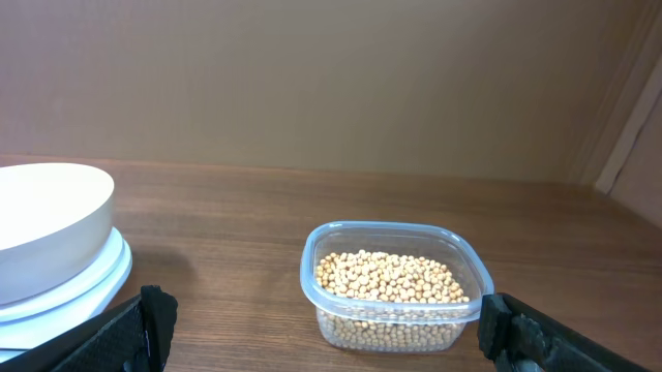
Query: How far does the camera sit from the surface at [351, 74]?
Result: It's about 566 mm away.
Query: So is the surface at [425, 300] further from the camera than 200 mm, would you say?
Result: Yes.
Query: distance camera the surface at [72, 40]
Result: Approximately 535 mm.
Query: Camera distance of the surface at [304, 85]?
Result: I'd estimate 573 mm.
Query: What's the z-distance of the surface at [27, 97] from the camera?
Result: The depth is 574 mm.
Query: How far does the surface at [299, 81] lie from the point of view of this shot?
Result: The surface at [299, 81] sits about 571 mm away.
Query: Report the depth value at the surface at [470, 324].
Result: 328 mm from the camera.
